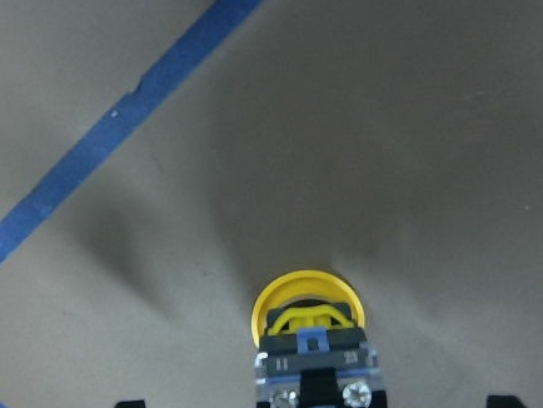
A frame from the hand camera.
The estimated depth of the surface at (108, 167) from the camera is 18.8cm.
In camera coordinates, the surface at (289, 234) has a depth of 19.4cm.
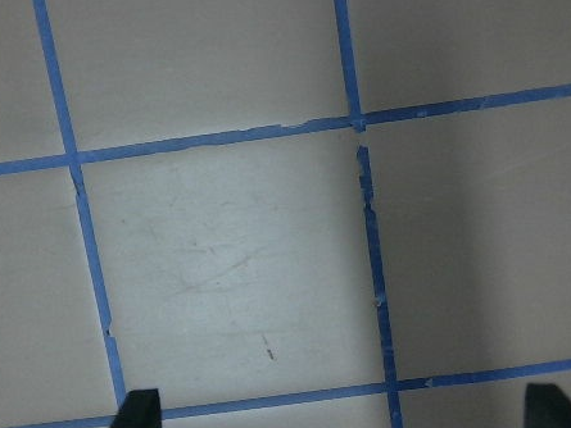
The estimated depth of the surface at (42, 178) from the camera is 49.8cm.
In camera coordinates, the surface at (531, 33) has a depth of 45.6cm.
